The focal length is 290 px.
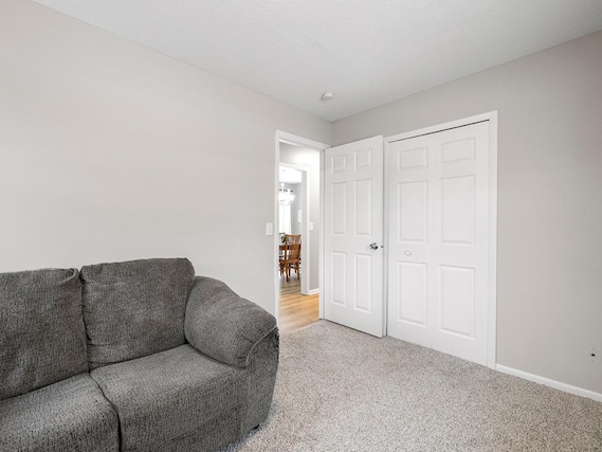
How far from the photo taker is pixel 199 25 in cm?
190

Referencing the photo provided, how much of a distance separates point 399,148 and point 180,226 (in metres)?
2.20

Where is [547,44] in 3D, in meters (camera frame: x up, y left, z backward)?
(1.29, -1.75, -2.11)

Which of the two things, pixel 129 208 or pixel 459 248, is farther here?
pixel 459 248

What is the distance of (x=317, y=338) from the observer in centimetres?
297

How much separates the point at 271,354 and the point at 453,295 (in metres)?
1.83

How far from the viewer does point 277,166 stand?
299cm

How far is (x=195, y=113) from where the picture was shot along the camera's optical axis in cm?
240

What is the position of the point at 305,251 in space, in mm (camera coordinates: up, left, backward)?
(-424, -66, -4873)

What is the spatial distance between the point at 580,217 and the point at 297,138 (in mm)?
2442

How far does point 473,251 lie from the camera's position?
2496 millimetres

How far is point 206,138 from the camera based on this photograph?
246 cm

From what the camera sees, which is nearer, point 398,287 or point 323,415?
point 323,415

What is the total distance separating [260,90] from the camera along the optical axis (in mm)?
2793

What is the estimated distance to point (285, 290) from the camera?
525 centimetres

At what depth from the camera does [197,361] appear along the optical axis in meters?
1.53

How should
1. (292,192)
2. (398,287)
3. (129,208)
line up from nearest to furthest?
(129,208) < (398,287) < (292,192)

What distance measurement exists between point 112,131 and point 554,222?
3177 mm

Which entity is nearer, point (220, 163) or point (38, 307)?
point (38, 307)

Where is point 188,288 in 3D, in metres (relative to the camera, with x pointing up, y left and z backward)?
(-0.42, 0.75, -1.94)

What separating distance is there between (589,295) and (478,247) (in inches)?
28.2

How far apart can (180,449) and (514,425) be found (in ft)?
5.92

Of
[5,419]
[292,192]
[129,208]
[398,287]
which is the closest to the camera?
[5,419]
